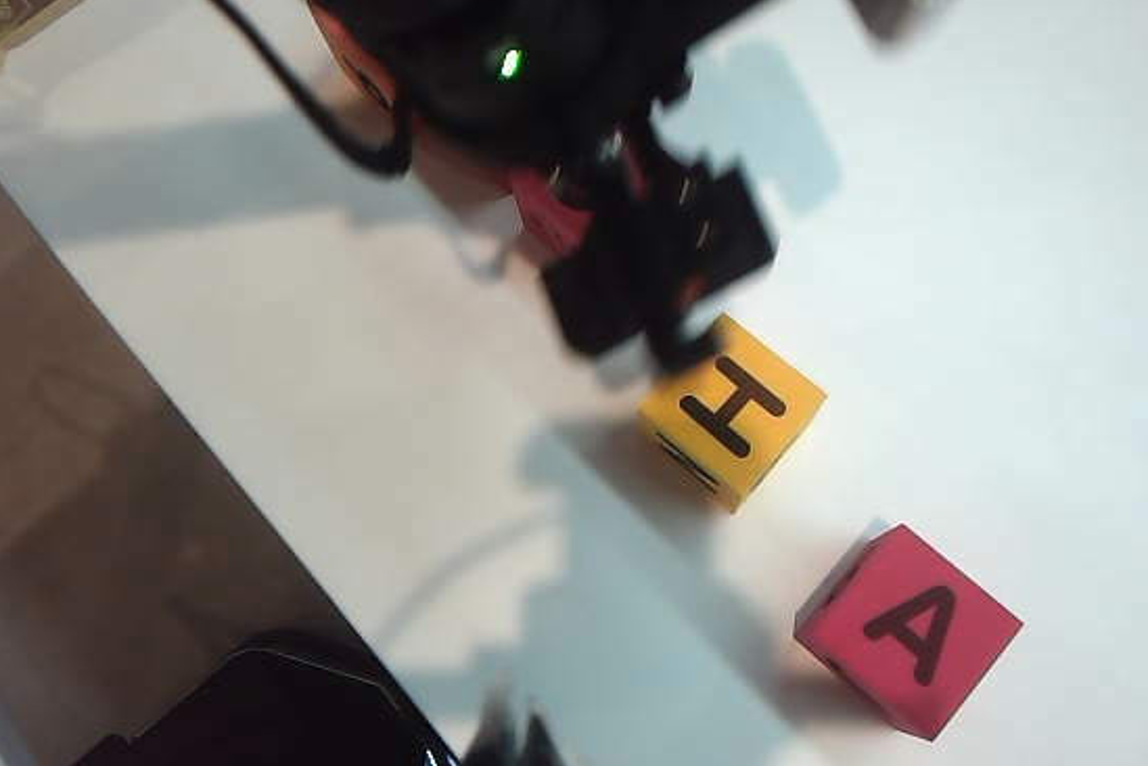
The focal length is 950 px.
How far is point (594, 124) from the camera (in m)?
0.21
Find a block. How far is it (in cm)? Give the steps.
Position in the image: (904, 624)
Opposite edges: (857, 686), (956, 567)
Span in the image = sqrt((956 - 857)^2 + (686 - 567)^2) = 155 px
Real span ≈ 5.3 cm
Distance = focal length * real span / span in the image = 950 * 5.3 / 155 = 32.5 cm
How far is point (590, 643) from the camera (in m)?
0.37
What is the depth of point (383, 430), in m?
0.40
